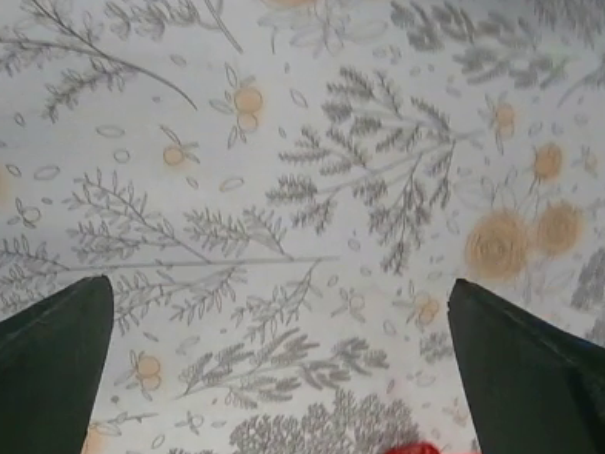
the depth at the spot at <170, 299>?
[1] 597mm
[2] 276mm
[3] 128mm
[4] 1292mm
2

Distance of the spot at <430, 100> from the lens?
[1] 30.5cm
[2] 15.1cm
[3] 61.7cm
1

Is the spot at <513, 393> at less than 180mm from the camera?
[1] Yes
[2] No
1

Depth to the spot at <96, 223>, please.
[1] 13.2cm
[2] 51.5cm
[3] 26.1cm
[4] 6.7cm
3

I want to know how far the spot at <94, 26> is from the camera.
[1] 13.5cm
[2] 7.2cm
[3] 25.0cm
3

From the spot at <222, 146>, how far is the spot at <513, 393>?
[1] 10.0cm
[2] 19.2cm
2

